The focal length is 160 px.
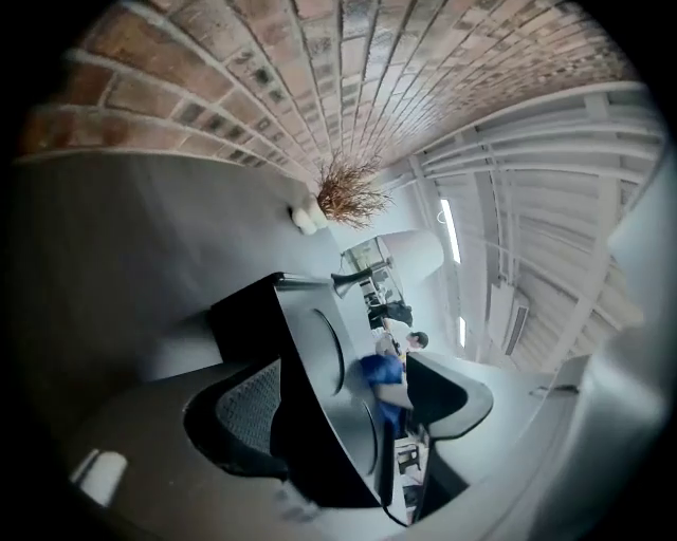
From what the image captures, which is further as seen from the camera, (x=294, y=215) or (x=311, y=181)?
(x=311, y=181)

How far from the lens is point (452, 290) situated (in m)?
3.492

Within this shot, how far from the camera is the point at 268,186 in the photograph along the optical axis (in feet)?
1.131

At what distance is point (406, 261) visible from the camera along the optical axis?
1.442ft

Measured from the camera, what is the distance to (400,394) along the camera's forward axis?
204 millimetres

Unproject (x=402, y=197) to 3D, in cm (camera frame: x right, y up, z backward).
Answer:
(133.0, 166.4, -322.0)

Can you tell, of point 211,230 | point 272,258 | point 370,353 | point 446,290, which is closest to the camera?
point 211,230

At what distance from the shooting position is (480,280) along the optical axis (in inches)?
95.16

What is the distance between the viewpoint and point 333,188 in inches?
14.37

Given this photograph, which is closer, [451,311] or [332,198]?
[332,198]

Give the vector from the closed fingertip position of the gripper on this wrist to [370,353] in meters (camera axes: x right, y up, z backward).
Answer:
(0.111, -0.286, -0.508)

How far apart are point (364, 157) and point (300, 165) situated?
0.821 meters

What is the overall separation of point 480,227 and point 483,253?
0.440 m

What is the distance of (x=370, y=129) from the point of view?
64.6cm

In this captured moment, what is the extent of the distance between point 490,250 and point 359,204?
275.4 centimetres

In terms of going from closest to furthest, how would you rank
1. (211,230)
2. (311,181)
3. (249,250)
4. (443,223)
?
(211,230) < (249,250) < (311,181) < (443,223)

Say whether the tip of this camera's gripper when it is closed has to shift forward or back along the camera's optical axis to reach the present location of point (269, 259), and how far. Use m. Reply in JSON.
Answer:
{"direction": "forward", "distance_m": 0.138}

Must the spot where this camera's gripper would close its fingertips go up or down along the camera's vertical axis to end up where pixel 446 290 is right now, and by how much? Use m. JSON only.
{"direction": "down", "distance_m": 0.384}

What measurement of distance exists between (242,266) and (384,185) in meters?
3.545

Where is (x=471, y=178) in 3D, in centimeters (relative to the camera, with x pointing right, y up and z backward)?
(175.1, 128.3, -163.2)

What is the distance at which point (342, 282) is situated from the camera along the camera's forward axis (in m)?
0.541

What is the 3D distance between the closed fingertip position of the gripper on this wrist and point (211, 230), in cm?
19.3

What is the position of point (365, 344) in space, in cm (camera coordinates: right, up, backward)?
(9.2, -28.9, -59.6)

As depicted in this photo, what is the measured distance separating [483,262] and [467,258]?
22.83 inches

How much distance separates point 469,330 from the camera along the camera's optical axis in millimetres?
3364

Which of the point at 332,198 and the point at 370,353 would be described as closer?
the point at 332,198

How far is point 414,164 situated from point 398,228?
1.422m
